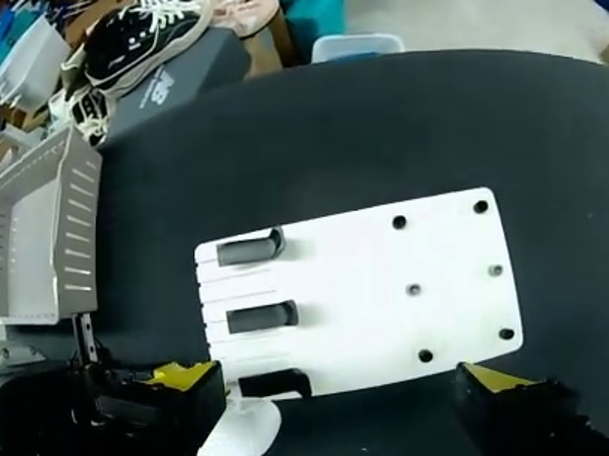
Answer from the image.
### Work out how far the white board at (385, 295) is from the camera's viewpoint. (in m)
0.275

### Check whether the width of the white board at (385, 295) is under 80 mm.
No.

